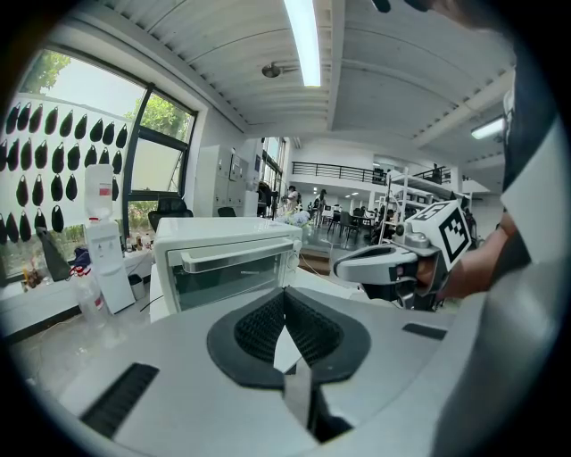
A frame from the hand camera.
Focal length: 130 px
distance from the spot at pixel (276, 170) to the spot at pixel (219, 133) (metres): 2.73
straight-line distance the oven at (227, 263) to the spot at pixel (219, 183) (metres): 1.91
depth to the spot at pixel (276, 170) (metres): 4.63
